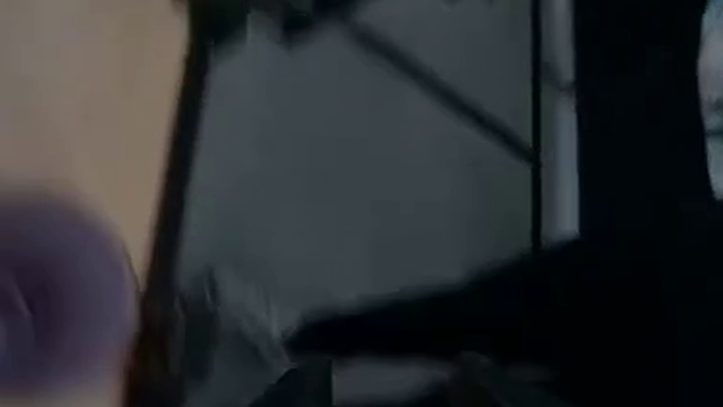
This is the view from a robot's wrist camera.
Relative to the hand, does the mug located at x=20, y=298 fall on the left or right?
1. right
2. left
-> 2
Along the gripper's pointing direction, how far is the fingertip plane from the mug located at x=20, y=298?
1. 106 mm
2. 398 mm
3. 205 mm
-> 3
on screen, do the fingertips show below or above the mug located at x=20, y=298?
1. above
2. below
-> 2
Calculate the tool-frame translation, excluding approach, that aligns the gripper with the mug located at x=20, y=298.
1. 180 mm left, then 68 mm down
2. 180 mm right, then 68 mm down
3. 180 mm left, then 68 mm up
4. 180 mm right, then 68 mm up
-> 1
